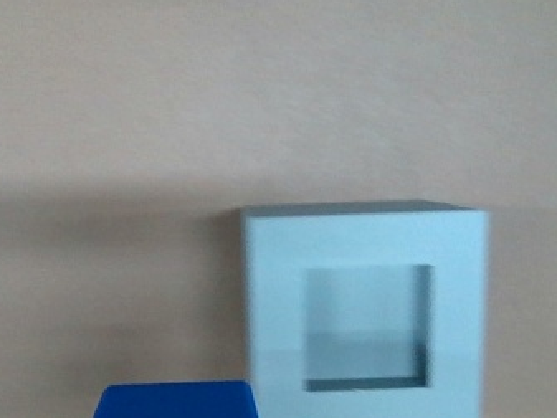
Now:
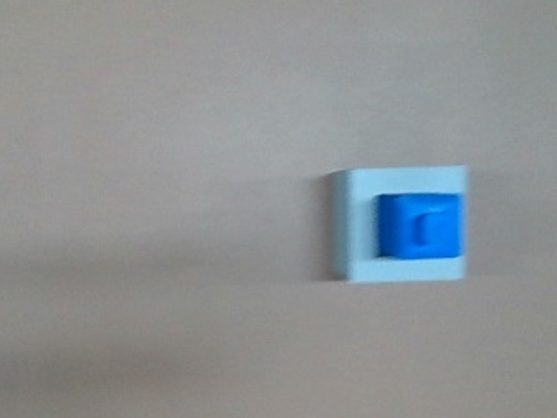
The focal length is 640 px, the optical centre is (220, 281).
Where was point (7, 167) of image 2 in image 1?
out of view
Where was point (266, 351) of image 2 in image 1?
out of view
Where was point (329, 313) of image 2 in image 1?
out of view
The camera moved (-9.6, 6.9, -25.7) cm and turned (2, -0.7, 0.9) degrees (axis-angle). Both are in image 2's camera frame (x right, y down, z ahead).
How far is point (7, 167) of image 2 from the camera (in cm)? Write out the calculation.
Match in image 1: out of view, so can't triangulate
Depth by eye ~ 57.5 cm
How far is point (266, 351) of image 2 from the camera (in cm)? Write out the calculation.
Match in image 1: out of view, so can't triangulate
Depth by eye ~ 59.5 cm
